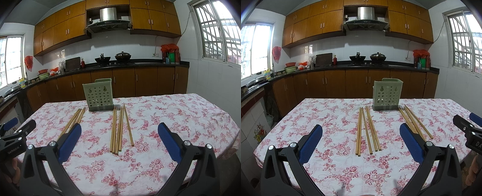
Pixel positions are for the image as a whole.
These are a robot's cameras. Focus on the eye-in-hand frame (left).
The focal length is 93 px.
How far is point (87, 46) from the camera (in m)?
1.817
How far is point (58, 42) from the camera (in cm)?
139.5
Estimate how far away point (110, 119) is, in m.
0.382
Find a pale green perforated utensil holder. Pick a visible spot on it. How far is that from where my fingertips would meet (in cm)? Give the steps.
Where the fingertips would meet: pixel (120, 123), depth ≈ 12.9 cm
Pale green perforated utensil holder: pixel (99, 96), depth ≈ 42.5 cm
Ahead = object depth - fingertip depth = 42.5 - 12.9 = 29.6 cm
Right of the fingertips ≈ -9.8 cm
Down from the fingertips ≈ -4.4 cm
Distance = sqrt(ahead^2 + right^2 + down^2) = sqrt(29.6^2 + (-9.8)^2 + (-4.4)^2) = 31.5 cm
